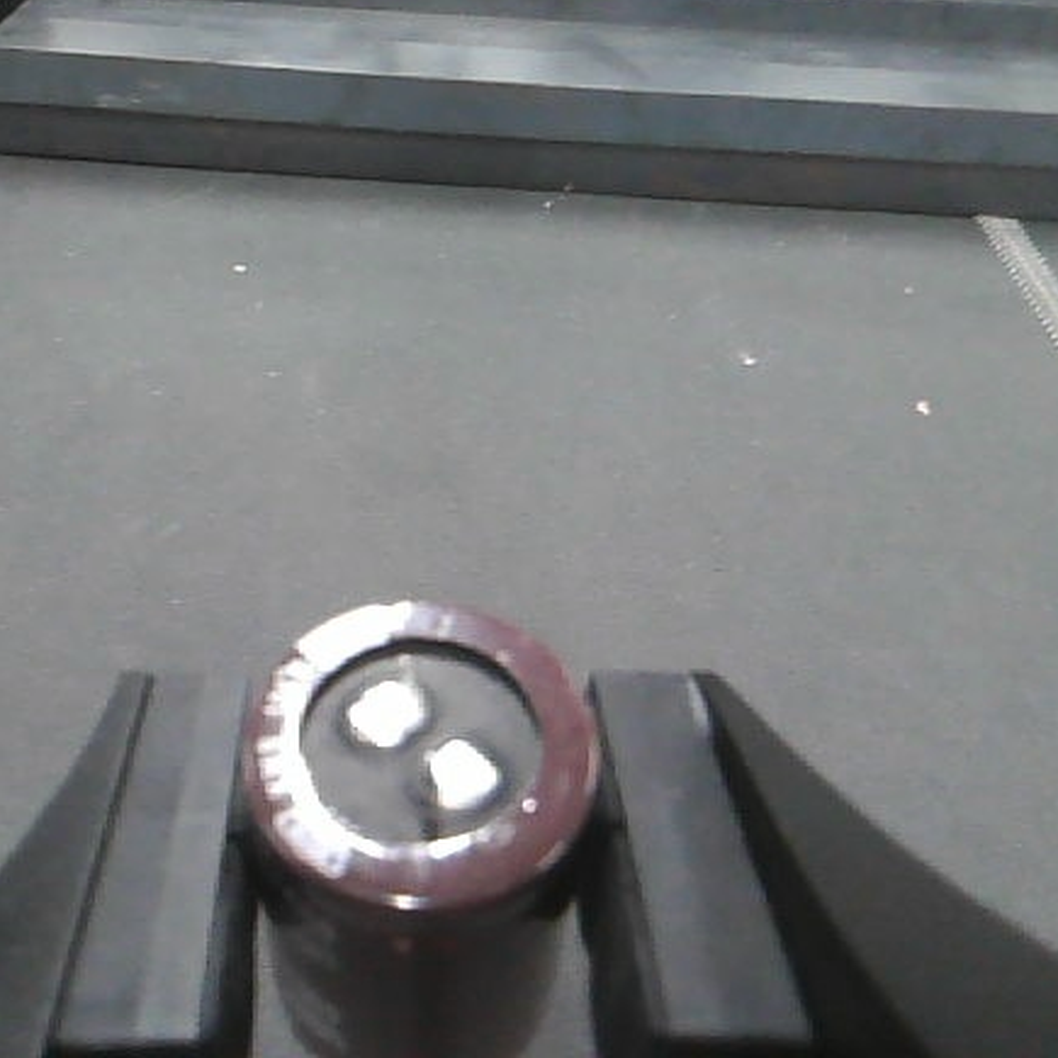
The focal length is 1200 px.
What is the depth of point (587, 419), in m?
0.645
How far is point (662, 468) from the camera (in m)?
0.619
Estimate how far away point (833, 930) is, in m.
0.073
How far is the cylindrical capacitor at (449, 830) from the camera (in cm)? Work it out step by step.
Real size ≈ 2.4 cm
Edges: (256, 830), (580, 830)
Size in the image = 580 - 256 = 324 px
Depth = focal length · real size / size in the image = 1200 · 2.4 / 324 = 8.9 cm
